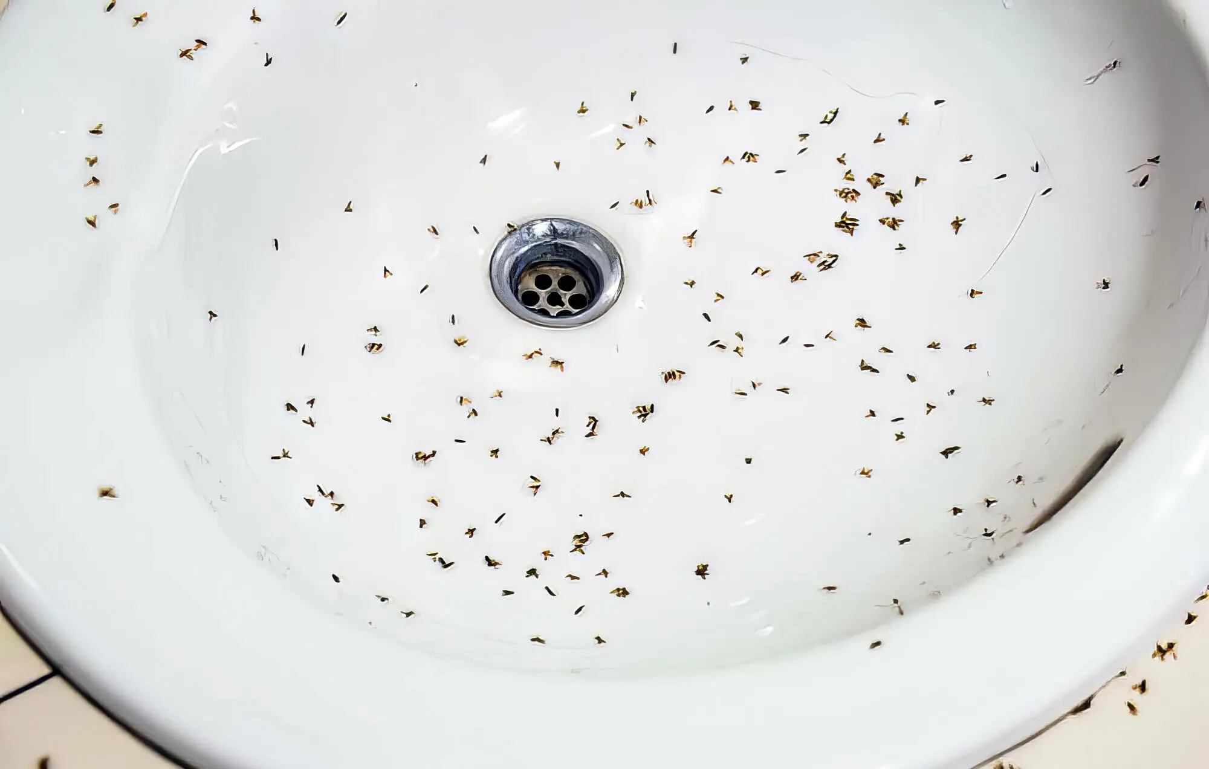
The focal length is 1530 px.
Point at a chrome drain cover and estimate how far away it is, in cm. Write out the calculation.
Pixel: (556, 272)
Opposite edges: (491, 267), (621, 278)
Span in pixels = √((621 − 491)² + (278 − 267)²) = 130 px
Actual span ≈ 6.2 cm
Depth = focal length × actual span ÷ span in pixels = 1530 × 6.2 ÷ 130 = 73.0 cm
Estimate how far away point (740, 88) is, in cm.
72.5
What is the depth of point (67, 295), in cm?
56.4
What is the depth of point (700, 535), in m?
0.643
